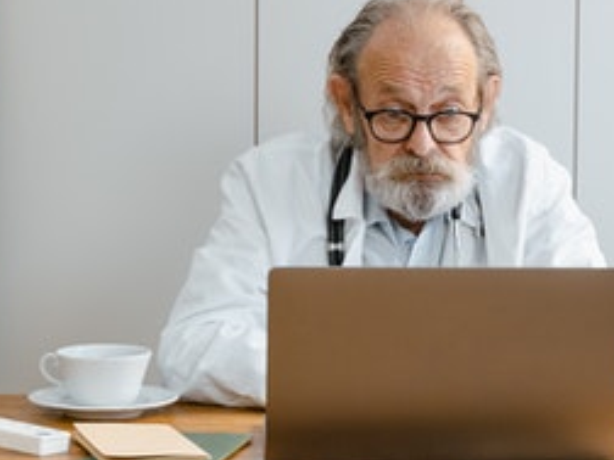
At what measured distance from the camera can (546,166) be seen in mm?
2835

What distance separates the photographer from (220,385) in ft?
7.78

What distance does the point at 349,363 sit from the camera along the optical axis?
1.78 metres

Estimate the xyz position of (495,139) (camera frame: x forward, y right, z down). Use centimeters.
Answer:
(286, 33, -16)

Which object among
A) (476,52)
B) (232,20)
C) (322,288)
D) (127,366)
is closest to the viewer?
(322,288)

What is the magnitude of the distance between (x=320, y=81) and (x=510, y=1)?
0.40 meters

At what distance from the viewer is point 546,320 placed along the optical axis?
5.75 feet

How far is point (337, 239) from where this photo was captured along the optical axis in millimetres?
2747

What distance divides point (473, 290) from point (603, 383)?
191mm

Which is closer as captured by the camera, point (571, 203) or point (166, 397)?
point (166, 397)

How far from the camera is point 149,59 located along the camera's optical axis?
10.5 feet

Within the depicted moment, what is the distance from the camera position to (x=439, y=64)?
2633mm

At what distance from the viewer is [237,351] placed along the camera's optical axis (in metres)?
2.38

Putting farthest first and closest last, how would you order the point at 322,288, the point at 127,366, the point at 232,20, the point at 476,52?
the point at 232,20, the point at 476,52, the point at 127,366, the point at 322,288

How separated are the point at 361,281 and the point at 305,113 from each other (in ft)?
4.88

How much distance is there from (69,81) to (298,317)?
1.58 metres

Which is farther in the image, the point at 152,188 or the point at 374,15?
the point at 152,188

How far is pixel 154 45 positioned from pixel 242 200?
557 mm

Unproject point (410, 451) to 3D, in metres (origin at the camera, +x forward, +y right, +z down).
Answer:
(1.86, 0.12, 0.25)

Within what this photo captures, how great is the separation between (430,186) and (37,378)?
101 centimetres

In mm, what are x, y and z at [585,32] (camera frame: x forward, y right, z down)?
(3187, 541, -383)

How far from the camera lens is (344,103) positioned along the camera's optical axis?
111 inches

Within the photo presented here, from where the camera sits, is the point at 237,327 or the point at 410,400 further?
the point at 237,327
